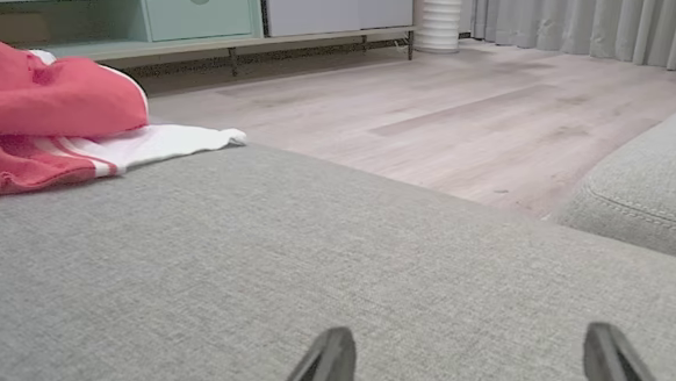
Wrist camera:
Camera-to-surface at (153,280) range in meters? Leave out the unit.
0.20
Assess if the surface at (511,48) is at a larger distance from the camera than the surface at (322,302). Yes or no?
yes
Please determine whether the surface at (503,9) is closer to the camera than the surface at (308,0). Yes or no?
no
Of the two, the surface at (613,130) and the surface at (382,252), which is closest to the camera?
surface at (382,252)
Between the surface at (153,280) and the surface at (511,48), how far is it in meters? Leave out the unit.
3.75
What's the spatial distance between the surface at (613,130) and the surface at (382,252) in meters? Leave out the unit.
1.91
